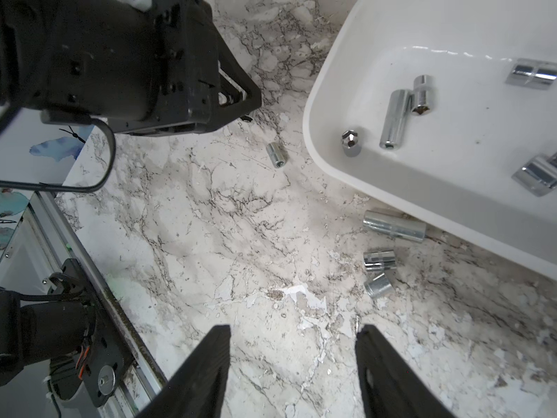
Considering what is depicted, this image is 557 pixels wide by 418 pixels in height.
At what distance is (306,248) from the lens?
23.2 cm

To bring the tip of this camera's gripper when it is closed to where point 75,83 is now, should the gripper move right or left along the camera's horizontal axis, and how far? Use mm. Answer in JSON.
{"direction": "left", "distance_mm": 90}

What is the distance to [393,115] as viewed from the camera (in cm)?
20.4

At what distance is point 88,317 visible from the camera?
31.7cm

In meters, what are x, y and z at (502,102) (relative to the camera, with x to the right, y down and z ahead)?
(0.180, -0.079, 0.181)

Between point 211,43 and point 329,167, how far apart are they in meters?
0.10

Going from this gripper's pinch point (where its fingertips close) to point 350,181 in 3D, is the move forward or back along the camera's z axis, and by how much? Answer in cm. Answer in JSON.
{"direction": "forward", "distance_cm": 6.3}

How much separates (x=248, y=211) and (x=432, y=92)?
0.21m

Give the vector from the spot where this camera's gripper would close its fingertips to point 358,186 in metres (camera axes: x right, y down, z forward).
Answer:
(0.050, -0.064, 0.061)

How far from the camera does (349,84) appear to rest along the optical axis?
21.6cm

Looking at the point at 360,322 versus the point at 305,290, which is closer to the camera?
the point at 360,322

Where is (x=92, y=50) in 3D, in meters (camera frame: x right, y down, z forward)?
(-0.081, -0.064, 0.104)

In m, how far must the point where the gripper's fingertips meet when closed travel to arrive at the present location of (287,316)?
0.14

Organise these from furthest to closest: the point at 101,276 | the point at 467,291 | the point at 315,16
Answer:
the point at 101,276
the point at 315,16
the point at 467,291

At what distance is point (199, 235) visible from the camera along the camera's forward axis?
0.956 ft

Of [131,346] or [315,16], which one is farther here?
[131,346]

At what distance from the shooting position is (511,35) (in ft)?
0.56

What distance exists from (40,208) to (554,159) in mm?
707

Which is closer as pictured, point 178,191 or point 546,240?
point 546,240

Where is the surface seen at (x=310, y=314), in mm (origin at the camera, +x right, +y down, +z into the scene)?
(30, 91, 219)

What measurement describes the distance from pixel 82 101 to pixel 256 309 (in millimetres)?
206

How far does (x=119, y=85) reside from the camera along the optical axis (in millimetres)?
116

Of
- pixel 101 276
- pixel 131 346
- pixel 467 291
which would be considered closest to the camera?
pixel 467 291

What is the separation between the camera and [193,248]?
11.47 inches

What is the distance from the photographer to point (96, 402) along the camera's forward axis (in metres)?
0.29

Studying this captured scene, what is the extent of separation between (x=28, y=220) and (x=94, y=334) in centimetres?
31.5

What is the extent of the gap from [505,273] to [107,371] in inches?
16.52
